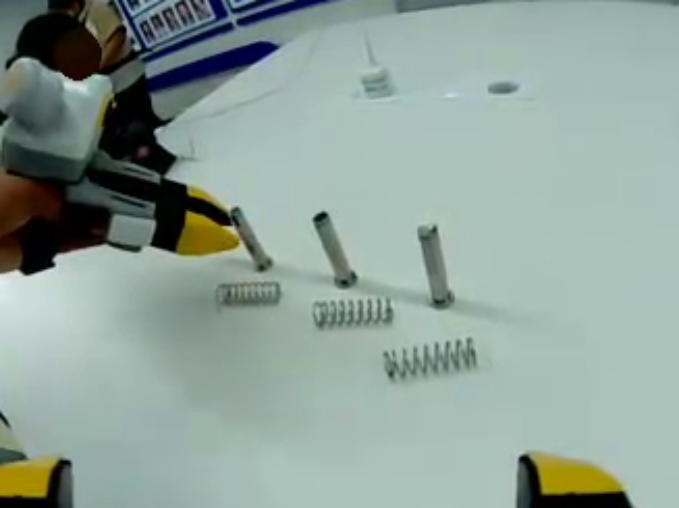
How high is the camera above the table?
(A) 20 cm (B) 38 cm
(A)
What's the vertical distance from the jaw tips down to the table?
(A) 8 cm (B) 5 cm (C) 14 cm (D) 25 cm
(A)
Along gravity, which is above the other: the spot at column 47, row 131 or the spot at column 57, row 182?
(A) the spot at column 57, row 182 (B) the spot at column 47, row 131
(B)
